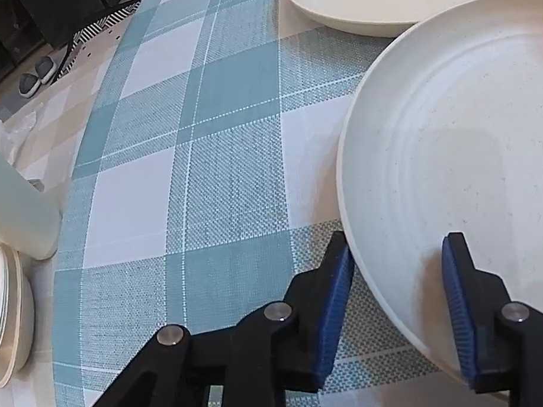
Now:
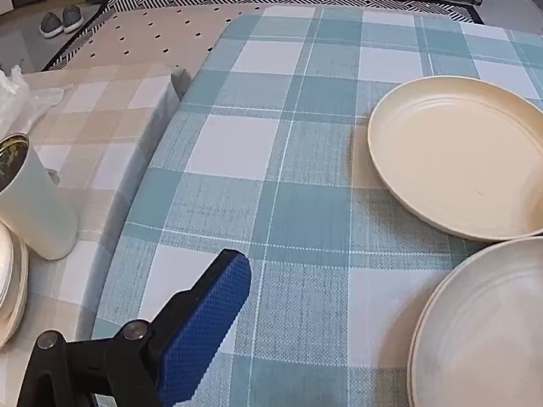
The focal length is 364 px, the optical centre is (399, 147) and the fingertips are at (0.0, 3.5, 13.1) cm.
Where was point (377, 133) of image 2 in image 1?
out of view
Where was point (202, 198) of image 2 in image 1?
[134, 113]
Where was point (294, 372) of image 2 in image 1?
[229, 255]
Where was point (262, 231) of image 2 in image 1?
[188, 114]
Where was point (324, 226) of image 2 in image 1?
[252, 84]
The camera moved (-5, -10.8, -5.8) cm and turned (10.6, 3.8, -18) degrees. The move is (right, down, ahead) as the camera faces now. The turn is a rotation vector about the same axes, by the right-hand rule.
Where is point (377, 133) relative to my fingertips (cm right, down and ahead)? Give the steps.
In image 1: out of view, so can't triangulate
Depth ≈ 38.6 cm
Right of the camera = (x − centre x) × depth ÷ focal length = (377 − 399) × 38.6 ÷ 364 = -2.3 cm
Down from the camera = (y − centre y) × depth ÷ focal length = (133 − 147) × 38.6 ÷ 364 = -1.5 cm
Offset = (right, down, depth) − fingertips = (-2.3, -1.5, 38.6) − (0.0, 3.5, 13.1) = (-2.3, -5.0, 25.5) cm
Would the fingertips close on that exact spot? no
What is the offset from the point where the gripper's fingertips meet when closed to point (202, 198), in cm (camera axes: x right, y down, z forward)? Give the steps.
In image 1: (134, 113)
Lens distortion: too large to triangulate
Depth ≈ 31.4 cm
Right of the camera ≈ -19.2 cm
Down from the camera ≈ 5.0 cm
Offset = (right, down, depth) − fingertips = (-19.2, 5.0, 31.4) − (0.0, 3.5, 13.1) = (-19.2, 1.5, 18.3) cm
Would the fingertips close on that exact spot? no
